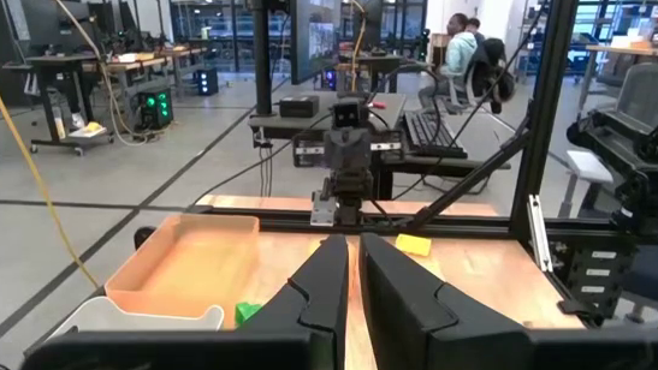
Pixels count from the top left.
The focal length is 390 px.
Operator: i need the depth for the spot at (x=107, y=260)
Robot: Depth: 7.2 feet.
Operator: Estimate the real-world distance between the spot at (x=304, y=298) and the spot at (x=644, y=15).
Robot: Estimated: 19.8 feet.
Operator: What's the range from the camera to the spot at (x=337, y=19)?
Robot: Around 4.7 feet.
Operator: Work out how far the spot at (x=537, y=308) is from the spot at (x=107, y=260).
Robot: Just about 7.4 feet.
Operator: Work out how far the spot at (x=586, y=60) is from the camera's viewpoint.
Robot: Roughly 15.5 feet from the viewpoint.
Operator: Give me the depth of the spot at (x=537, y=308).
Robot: Looks like 2.1 feet.
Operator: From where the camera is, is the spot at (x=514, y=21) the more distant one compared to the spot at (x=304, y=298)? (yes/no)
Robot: yes
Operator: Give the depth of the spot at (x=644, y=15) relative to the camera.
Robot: About 14.8 feet.
